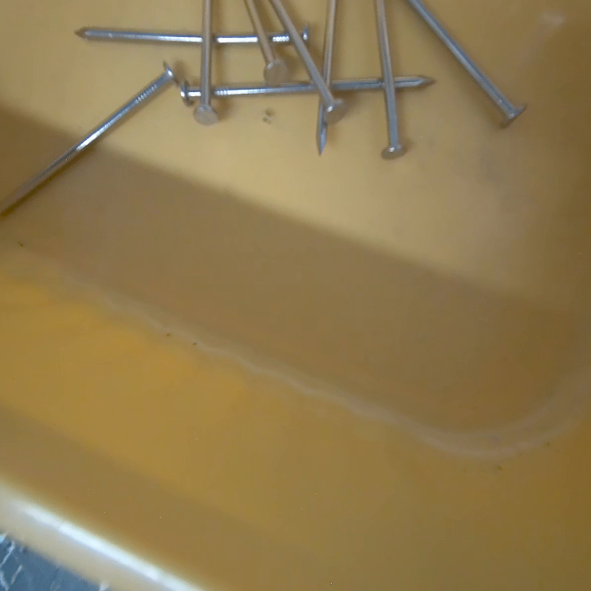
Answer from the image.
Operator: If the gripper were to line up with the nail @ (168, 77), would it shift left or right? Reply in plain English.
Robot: In this image, the nail @ (168, 77) sits on the gripper's left.
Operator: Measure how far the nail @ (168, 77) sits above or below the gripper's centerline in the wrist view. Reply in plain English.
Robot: To bring the jaws onto the nail @ (168, 77) vertically in the wrist view, the gripper should travel 0.100 m up.
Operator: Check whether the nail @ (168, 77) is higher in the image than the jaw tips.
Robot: Yes.
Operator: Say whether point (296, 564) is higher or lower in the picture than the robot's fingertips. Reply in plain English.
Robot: In the picture, point (296, 564) appears lower than the robot's fingertips.
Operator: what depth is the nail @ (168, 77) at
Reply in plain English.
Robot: In this image, the depth of the nail @ (168, 77) is roughly 0.108 m.
